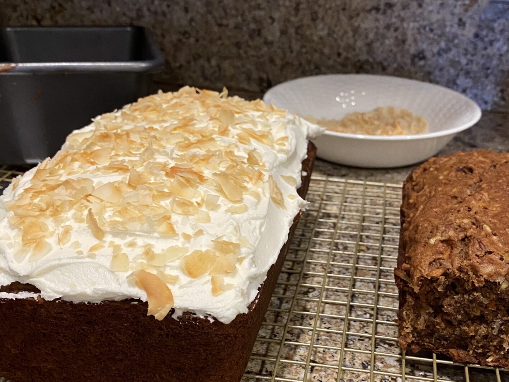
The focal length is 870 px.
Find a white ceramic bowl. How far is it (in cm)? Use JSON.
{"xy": [372, 97], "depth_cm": 73.5}
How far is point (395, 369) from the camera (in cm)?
49.5
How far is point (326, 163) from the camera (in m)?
0.697
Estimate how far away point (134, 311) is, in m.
0.447
